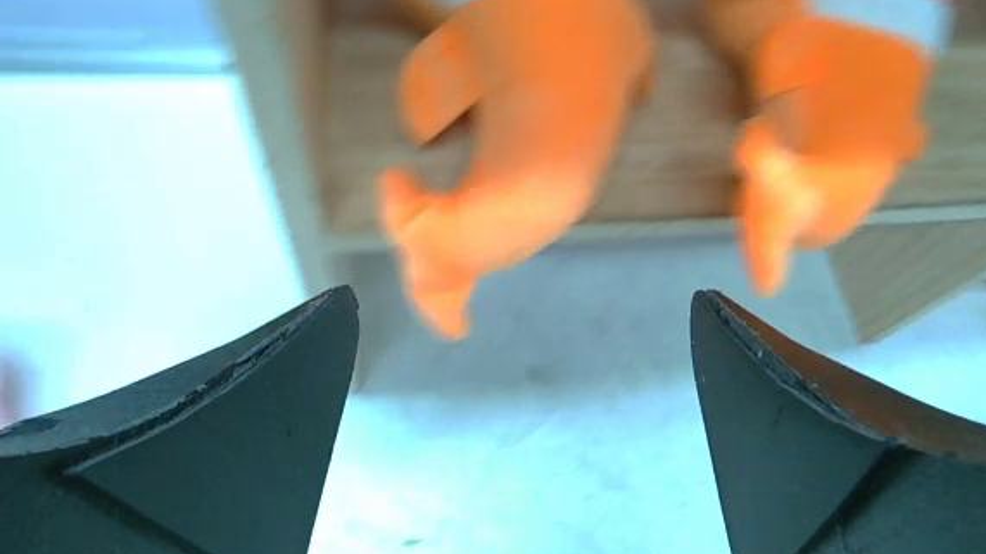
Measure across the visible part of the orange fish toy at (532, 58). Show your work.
True span ≈ 10.2 cm
Opposite edges: (401, 72), (653, 47)
Apparent span = sqrt((653 - 401)^2 + (72 - 47)^2) = 253 px
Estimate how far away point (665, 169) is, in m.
0.295
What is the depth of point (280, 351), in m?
0.106
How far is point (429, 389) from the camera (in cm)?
44.5
